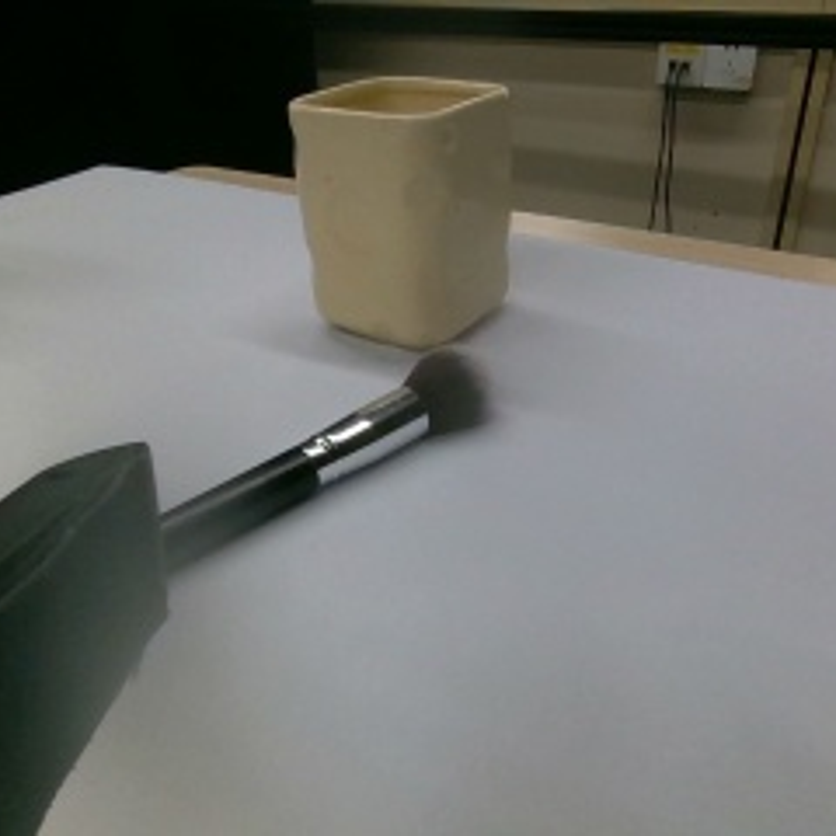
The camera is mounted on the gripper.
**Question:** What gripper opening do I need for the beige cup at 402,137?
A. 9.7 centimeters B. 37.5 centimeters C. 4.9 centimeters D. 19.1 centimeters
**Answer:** A

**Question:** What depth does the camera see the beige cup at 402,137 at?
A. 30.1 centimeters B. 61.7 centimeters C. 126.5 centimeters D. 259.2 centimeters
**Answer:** A

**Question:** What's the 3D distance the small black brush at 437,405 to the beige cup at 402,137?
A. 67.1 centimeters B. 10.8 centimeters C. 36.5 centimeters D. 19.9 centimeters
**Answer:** B

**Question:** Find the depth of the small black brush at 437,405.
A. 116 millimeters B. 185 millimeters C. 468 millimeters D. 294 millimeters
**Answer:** D

